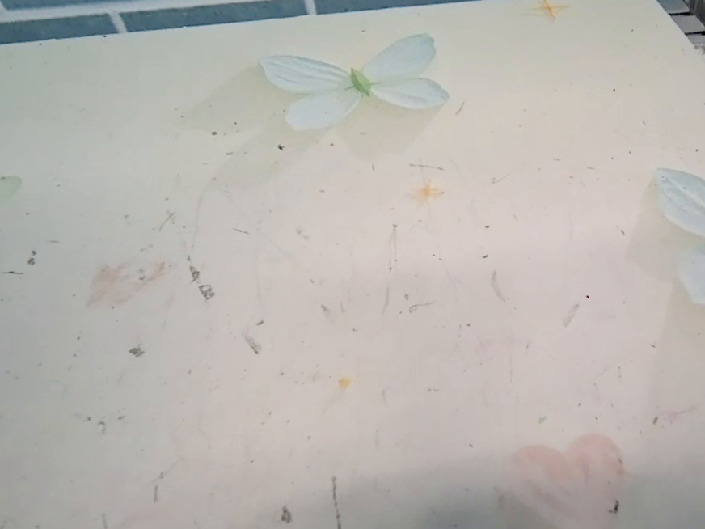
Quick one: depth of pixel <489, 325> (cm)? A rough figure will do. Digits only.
21

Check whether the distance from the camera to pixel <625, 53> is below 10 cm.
Nope

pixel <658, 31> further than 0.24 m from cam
Yep

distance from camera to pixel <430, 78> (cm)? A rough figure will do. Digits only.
34

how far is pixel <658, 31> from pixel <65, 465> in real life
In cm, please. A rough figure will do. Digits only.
38

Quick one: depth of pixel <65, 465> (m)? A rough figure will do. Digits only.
0.21

